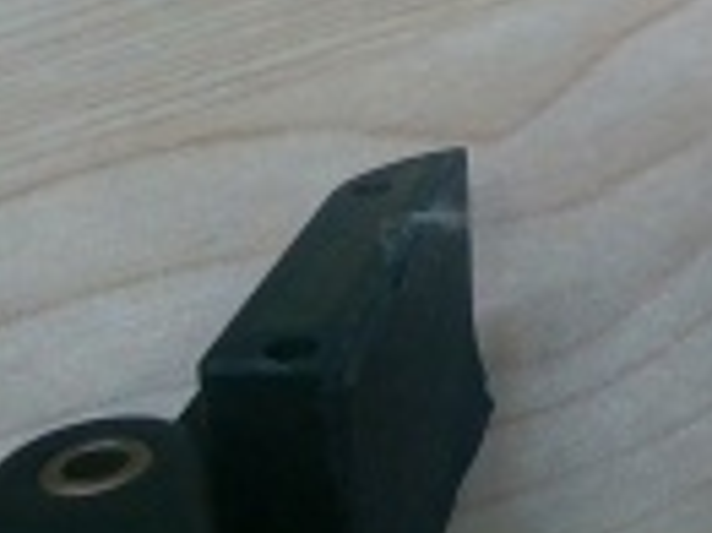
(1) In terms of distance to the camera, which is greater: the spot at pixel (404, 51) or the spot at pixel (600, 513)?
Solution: the spot at pixel (404, 51)
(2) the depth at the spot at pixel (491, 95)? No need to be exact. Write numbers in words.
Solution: twelve centimetres
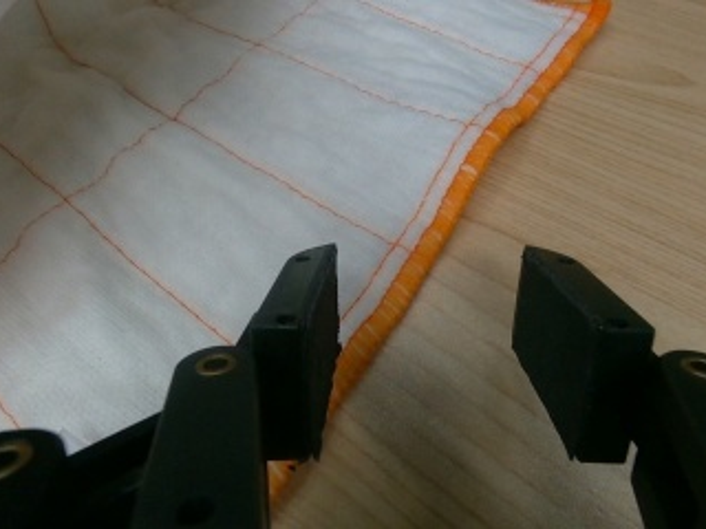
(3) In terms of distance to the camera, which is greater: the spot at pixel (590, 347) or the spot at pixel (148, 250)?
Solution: the spot at pixel (148, 250)
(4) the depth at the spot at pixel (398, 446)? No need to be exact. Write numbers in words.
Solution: eleven centimetres
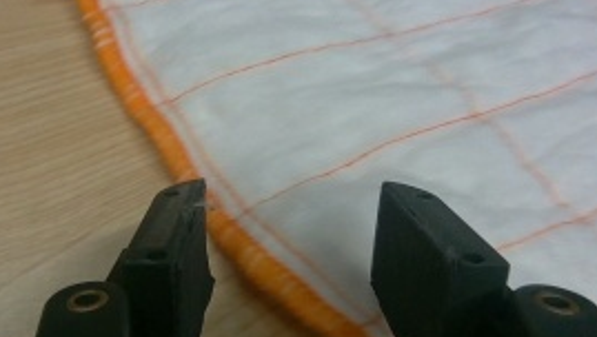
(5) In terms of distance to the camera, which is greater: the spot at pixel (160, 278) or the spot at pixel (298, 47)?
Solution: the spot at pixel (298, 47)
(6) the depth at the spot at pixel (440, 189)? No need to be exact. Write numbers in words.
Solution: fifteen centimetres
